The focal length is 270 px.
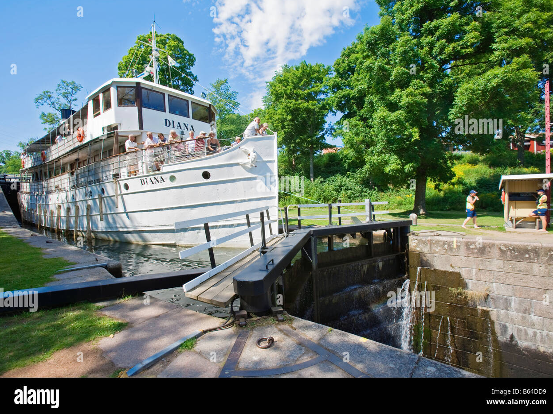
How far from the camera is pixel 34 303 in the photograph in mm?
3509

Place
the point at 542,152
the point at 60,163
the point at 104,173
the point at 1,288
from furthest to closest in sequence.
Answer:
the point at 542,152 → the point at 60,163 → the point at 104,173 → the point at 1,288

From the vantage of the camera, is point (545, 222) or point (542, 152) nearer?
point (545, 222)

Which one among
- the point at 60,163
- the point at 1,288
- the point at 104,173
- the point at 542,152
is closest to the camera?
the point at 1,288

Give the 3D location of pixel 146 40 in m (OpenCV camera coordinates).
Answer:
(-12.69, -16.24, 26.55)

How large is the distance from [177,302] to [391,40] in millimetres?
14524

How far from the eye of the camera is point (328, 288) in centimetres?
686

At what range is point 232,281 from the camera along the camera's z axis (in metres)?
3.53

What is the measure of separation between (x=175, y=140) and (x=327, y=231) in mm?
6969

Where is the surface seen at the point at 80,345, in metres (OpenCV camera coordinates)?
(-1.88, 1.33, 2.65)

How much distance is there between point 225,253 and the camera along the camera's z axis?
391 inches

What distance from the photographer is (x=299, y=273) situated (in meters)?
6.69

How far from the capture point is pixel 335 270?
7066 mm

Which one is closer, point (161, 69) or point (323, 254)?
point (323, 254)

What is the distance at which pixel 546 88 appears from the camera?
12.3 m

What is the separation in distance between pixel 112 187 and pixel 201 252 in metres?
5.49

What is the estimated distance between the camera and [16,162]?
7459 cm

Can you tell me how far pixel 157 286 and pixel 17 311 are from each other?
1602 mm

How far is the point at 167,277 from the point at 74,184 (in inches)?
602

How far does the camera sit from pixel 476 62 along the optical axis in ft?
39.4

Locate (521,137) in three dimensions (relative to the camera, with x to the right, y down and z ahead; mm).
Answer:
(19449, -5512, 21206)

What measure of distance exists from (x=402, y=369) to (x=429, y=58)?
45.1 ft

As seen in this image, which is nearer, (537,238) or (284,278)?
(284,278)
